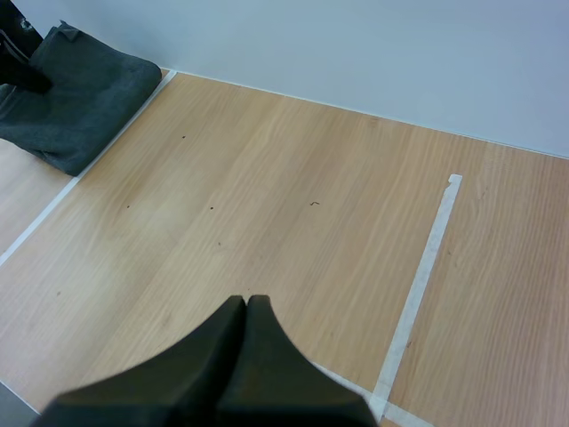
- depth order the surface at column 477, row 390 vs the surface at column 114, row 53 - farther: surface at column 114, row 53
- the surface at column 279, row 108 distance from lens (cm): 46.7
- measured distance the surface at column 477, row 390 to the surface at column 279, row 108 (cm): 38.2
